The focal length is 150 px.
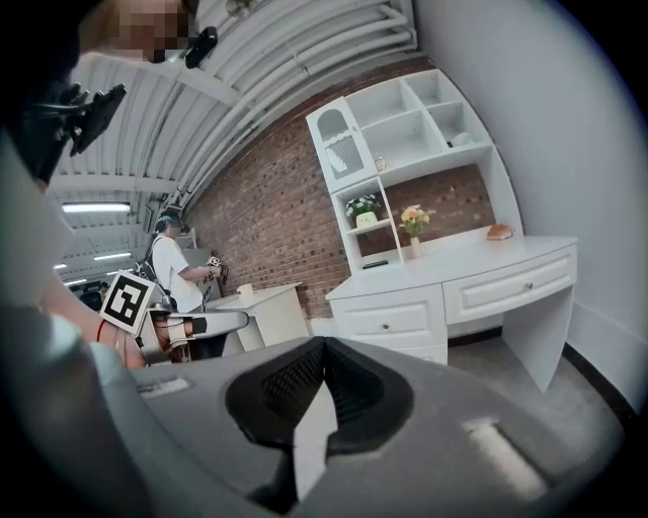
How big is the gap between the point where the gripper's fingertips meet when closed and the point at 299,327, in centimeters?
127.4

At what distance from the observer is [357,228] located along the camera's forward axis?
2.760ft

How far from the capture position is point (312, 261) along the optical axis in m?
1.350

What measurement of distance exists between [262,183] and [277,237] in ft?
2.079

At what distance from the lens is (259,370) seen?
6.1cm

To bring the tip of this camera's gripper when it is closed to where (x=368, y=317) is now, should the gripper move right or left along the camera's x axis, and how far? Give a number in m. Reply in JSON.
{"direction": "right", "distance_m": 0.155}

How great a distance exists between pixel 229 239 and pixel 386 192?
1916 millimetres

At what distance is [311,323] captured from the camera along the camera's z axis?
1.437 m

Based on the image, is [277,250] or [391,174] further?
[277,250]

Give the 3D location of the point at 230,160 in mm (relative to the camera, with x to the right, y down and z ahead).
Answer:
(-1332, -1385, 1715)

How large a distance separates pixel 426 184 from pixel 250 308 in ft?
4.777

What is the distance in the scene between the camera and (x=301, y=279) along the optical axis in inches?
56.09

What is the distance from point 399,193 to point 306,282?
1072mm

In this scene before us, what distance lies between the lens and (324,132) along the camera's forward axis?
84.0cm

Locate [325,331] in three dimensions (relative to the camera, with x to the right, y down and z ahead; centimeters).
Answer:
(-0.4, 68.3, 137.9)

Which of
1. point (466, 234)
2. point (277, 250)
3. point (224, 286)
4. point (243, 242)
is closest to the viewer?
point (466, 234)

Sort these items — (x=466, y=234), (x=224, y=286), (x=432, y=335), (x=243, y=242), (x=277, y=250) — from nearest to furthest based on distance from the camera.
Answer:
(x=432, y=335), (x=466, y=234), (x=277, y=250), (x=243, y=242), (x=224, y=286)

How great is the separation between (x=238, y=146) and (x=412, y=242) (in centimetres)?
226.9

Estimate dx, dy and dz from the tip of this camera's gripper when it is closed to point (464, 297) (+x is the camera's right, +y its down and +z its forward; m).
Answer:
(0.426, 0.064, 0.259)

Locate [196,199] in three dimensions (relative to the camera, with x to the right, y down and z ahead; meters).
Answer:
(-2.365, -1.098, 2.220)

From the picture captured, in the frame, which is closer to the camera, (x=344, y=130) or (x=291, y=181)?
(x=344, y=130)

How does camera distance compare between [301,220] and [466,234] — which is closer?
[466,234]

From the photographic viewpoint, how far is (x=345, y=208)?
0.957m

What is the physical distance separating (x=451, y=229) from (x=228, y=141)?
2380 millimetres

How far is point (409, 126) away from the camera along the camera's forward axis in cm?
73.8

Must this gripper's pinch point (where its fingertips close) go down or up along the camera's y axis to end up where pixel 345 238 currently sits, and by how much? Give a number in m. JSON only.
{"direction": "up", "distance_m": 0.177}

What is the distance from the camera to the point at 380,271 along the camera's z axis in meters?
0.750
